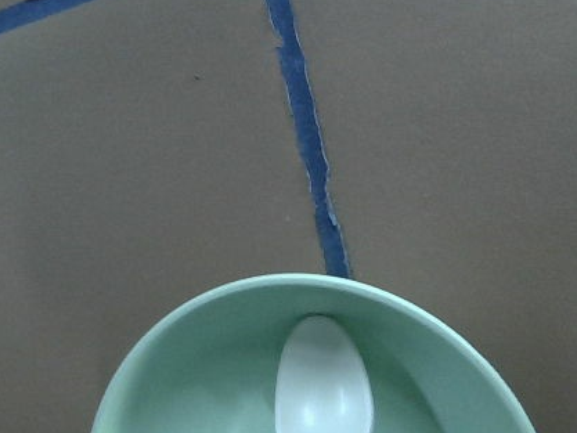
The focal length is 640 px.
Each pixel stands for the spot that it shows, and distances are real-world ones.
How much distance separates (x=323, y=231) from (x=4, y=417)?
0.519ft

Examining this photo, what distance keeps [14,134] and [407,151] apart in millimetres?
163

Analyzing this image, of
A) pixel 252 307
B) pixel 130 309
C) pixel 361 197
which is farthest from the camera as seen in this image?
pixel 130 309

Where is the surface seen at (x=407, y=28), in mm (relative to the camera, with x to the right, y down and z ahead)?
(42, -67, 228)

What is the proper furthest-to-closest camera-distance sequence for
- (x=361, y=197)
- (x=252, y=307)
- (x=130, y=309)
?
(x=130, y=309)
(x=361, y=197)
(x=252, y=307)

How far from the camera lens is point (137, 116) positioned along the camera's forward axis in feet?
0.83

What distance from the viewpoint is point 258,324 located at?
21.5 cm

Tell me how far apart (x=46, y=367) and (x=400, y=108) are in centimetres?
17.7

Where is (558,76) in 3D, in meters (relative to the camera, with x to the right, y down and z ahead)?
(0.091, -0.047, 0.216)

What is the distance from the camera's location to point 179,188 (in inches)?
9.82

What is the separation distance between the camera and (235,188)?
0.799 ft

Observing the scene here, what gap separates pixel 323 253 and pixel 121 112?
0.10 m

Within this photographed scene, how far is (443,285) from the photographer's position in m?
0.23

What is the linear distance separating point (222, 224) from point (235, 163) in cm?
2.4

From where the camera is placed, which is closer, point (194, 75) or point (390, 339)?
point (390, 339)

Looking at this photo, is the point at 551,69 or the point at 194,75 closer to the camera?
the point at 551,69

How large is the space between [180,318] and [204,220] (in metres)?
0.06

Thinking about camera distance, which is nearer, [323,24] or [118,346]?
[323,24]

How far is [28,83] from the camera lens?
0.27 meters

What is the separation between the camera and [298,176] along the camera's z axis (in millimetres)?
237

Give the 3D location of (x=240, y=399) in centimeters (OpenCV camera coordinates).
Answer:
(-1.7, 6.5, 22.7)

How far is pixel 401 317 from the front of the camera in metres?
0.20

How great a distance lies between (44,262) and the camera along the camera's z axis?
0.868 feet
